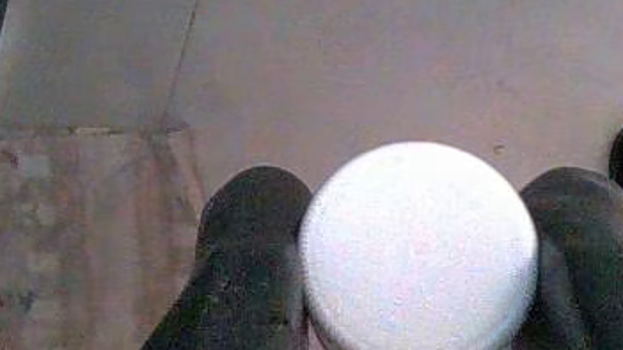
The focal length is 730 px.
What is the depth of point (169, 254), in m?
0.722
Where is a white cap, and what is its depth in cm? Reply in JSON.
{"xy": [416, 235], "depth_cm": 8.5}
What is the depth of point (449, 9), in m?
0.633
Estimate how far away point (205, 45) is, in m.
0.694
